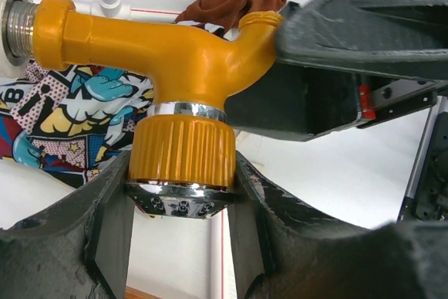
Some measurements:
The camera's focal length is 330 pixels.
Is the orange faucet on the gripper's line, within 2 centimetres? (yes/no)
Answer:
No.
